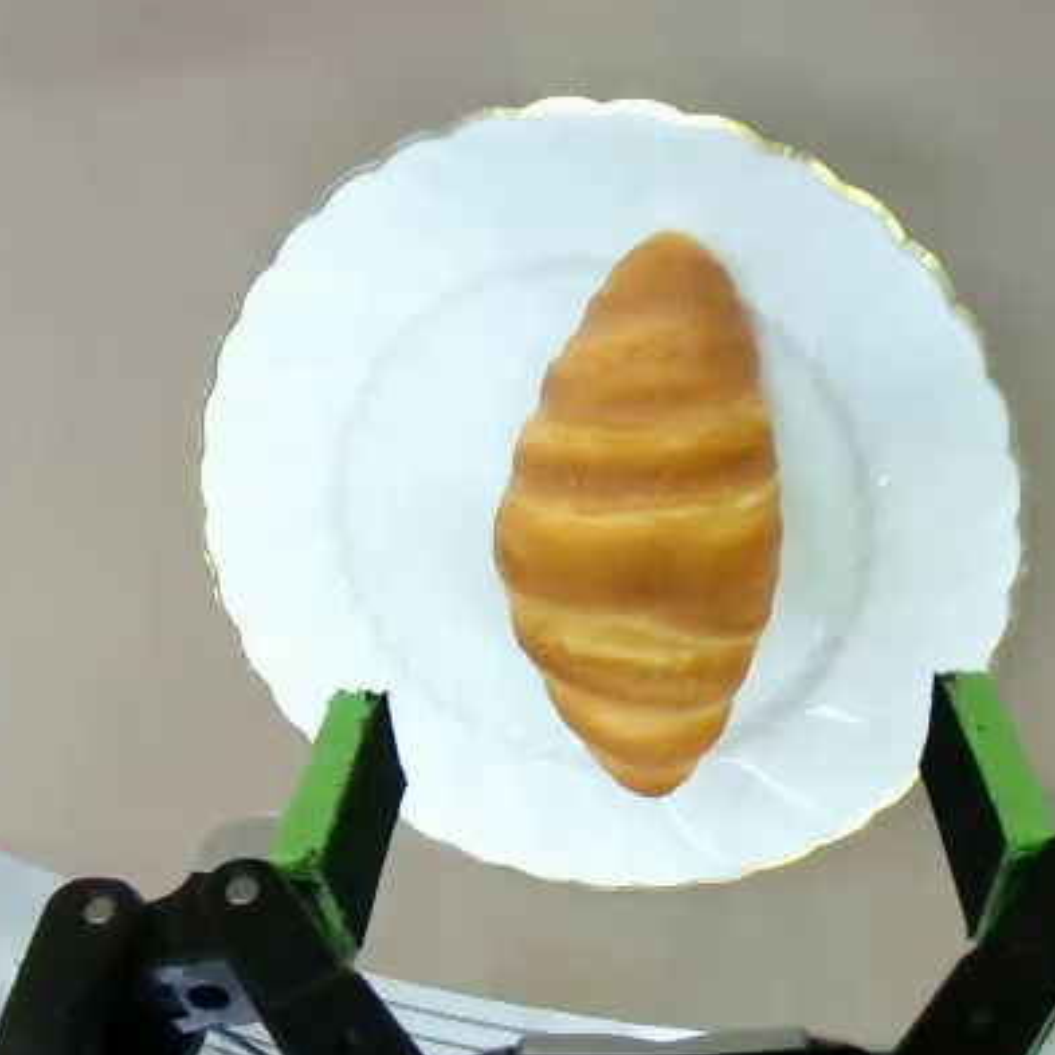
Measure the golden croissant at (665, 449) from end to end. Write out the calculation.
Physical span: about 12.3 cm
Edge pixels: (584, 738), (718, 263)
Span in the image = sqrt((718 - 584)^2 + (738 - 263)^2) = 494 px
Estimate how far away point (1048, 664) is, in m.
0.25
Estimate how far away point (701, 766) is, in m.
0.26
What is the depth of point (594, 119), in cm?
21.7
